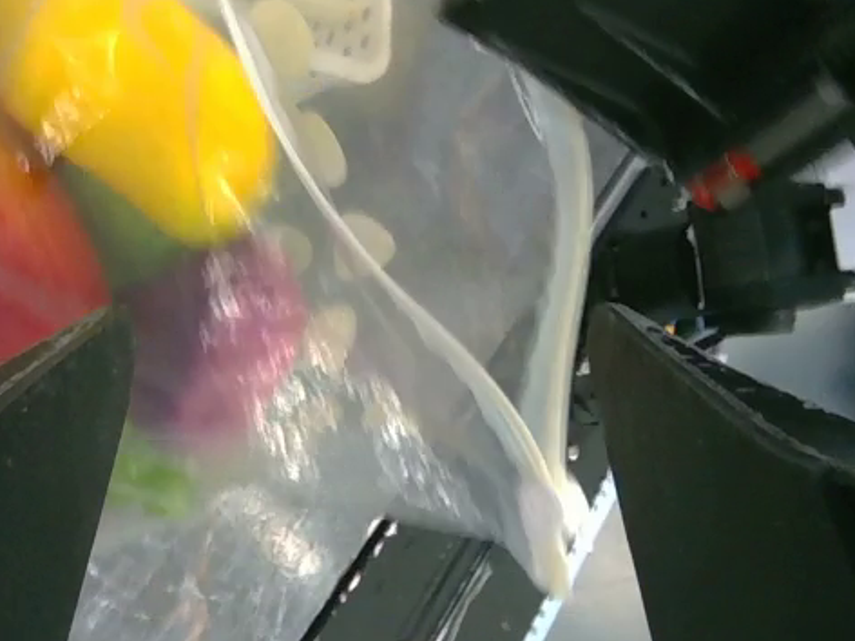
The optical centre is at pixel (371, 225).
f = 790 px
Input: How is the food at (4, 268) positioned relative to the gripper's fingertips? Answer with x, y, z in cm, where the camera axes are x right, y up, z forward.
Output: (-10.9, 0.5, 8.6)
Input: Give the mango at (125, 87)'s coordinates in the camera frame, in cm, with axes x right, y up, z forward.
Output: (-7.0, 3.9, 22.2)
